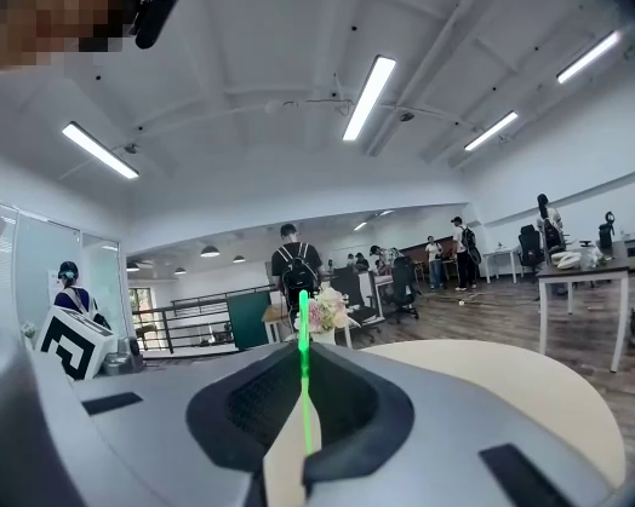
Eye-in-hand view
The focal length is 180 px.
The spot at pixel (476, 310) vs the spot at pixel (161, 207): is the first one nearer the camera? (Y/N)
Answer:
Y
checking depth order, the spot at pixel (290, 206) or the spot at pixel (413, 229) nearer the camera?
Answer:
the spot at pixel (290, 206)
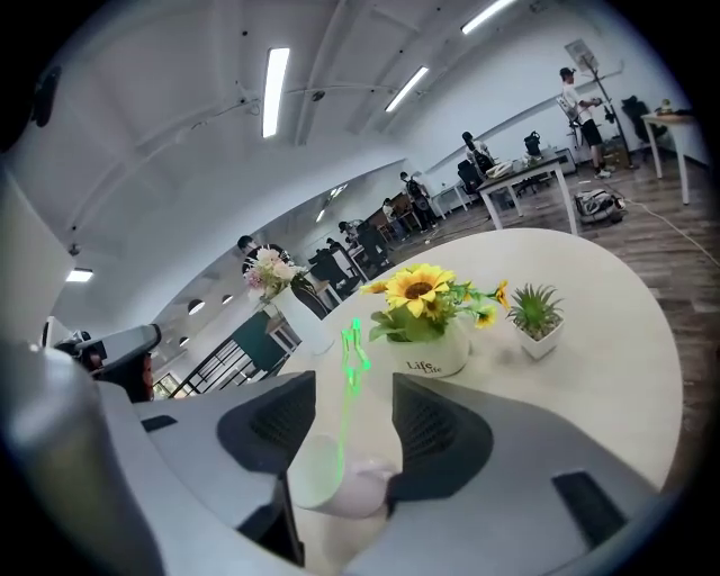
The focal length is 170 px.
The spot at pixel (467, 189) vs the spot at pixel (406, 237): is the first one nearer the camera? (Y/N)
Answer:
Y
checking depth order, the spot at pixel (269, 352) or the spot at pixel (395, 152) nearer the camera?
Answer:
the spot at pixel (269, 352)
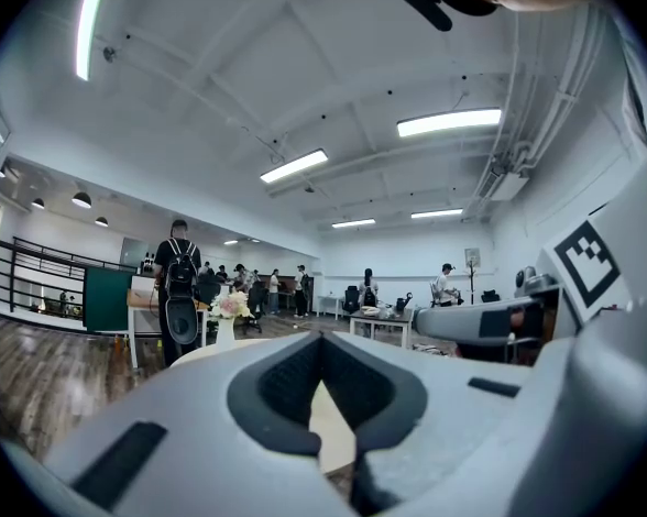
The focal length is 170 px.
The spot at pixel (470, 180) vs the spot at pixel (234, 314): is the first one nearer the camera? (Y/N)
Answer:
N
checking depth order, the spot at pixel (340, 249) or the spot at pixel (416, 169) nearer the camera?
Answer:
the spot at pixel (416, 169)
